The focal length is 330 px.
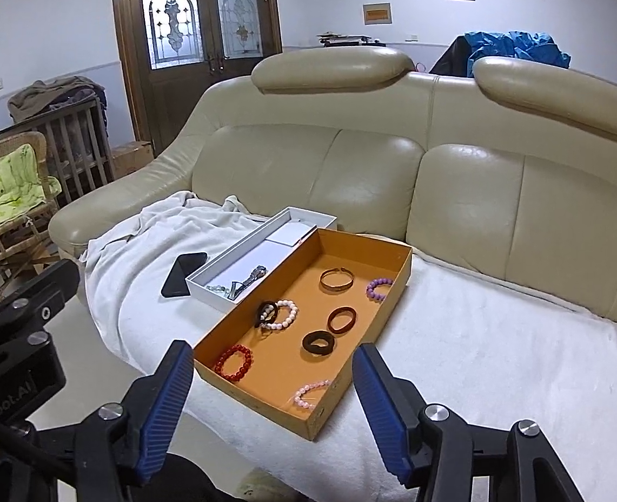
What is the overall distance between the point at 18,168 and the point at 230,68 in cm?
273.6

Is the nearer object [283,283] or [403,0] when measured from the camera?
[283,283]

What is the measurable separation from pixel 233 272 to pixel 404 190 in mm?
431

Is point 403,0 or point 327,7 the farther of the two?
point 327,7

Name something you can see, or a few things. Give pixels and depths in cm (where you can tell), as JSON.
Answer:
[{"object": "pink bracelet", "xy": [310, 392]}, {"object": "tray", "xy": [320, 419], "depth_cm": 36.9}]

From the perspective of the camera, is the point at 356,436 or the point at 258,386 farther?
the point at 258,386

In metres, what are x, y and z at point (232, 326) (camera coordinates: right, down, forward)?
(-0.116, 0.117, 0.500)

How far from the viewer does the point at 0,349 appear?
0.217 feet

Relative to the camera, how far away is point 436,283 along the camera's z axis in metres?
0.607

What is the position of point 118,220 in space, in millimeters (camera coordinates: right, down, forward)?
(-565, -95, 877)

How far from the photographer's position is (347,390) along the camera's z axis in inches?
16.67

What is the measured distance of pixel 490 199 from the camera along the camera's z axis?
2.017 feet

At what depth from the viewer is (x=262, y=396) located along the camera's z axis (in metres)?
0.425

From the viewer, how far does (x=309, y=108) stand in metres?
0.950

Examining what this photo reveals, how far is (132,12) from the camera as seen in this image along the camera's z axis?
2121 mm

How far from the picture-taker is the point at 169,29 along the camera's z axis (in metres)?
2.522

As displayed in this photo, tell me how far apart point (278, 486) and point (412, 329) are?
0.440 meters

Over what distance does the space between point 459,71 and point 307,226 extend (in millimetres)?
776
